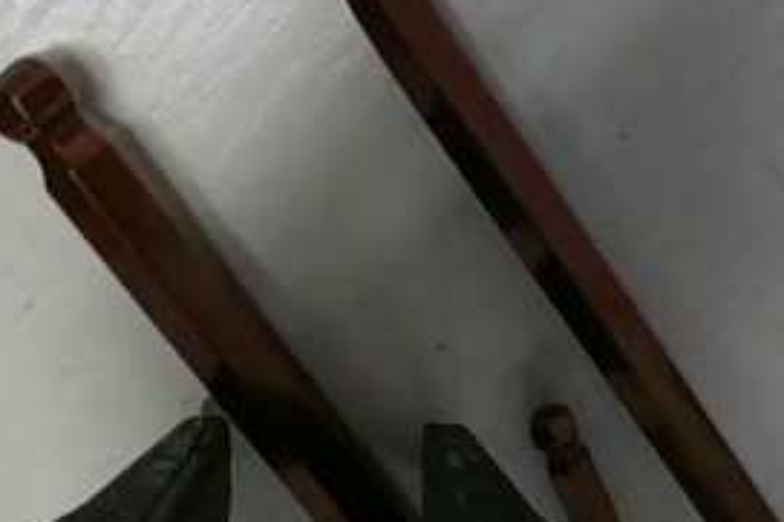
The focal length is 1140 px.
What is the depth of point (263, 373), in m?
0.143
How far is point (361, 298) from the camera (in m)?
0.142
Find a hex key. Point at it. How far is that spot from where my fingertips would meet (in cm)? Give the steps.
Where the fingertips would meet: at (320, 447), depth ≈ 14.9 cm
Hex key: at (174, 278), depth ≈ 13.8 cm
Forward = object depth - fingertip depth = 13.8 - 14.9 = -1.1 cm
Right of the fingertips ≈ -1.7 cm
Down from the fingertips ≈ -2.2 cm
Straight-line distance = sqrt(forward^2 + right^2 + down^2) = sqrt((-1.1)^2 + (-1.7)^2 + (-2.2)^2) = 3.0 cm
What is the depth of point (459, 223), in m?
0.137
